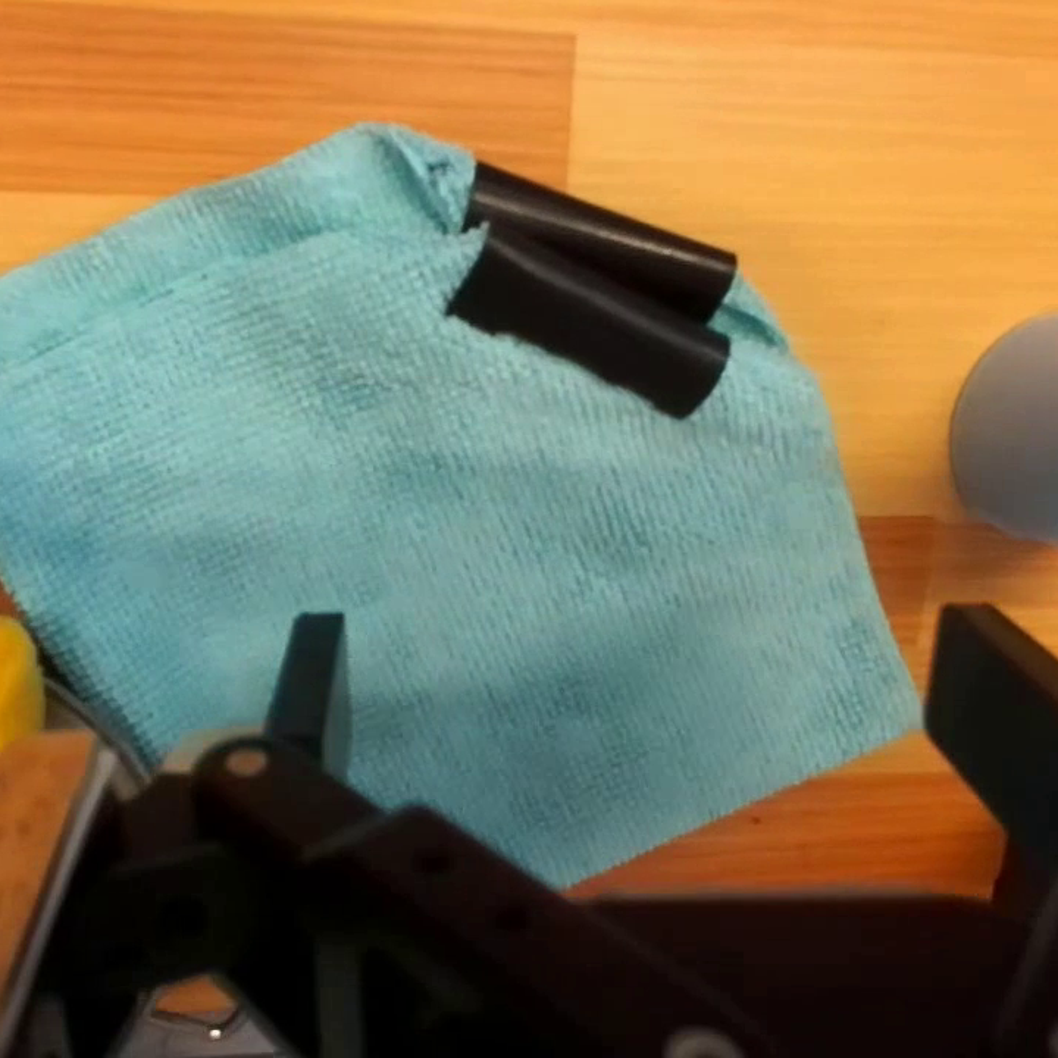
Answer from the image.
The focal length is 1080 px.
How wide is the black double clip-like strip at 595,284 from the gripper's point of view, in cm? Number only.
2.9
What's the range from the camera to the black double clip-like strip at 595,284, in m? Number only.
0.206
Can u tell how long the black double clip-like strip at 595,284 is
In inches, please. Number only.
2.1
